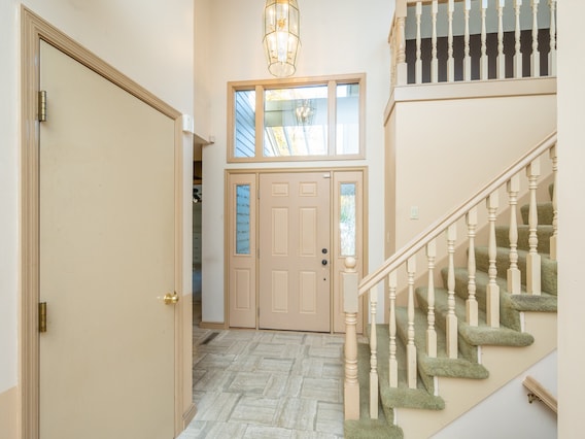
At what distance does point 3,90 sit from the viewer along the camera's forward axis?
3.02 feet

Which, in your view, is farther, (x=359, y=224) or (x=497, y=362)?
(x=359, y=224)

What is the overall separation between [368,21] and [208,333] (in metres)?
4.20

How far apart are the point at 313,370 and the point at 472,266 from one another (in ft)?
5.55

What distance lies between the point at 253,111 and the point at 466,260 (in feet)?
9.79

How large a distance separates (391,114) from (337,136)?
2.43 feet

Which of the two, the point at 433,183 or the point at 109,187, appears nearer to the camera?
the point at 109,187

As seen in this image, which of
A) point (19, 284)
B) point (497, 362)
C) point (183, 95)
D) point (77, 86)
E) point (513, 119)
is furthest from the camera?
point (513, 119)

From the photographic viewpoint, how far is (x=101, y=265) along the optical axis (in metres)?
1.28

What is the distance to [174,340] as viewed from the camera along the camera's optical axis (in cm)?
177

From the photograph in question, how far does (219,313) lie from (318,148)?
95.1 inches

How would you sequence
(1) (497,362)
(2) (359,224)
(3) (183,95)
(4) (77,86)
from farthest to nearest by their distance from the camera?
(2) (359,224) → (3) (183,95) → (1) (497,362) → (4) (77,86)

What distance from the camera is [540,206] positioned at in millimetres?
2229

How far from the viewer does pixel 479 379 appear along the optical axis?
1.61 metres

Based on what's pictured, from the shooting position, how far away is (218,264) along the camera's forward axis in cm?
365

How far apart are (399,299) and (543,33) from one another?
3886 millimetres

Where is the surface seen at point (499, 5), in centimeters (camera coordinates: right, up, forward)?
(182, 188, 242)

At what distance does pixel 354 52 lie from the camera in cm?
337

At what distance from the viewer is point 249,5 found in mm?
3604

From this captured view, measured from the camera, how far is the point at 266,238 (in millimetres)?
3587

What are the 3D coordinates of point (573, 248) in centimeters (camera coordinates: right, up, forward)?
(52, -5, 50)

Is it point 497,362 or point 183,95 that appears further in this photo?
point 183,95

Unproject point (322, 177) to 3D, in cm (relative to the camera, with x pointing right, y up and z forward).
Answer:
(38, 51, 345)
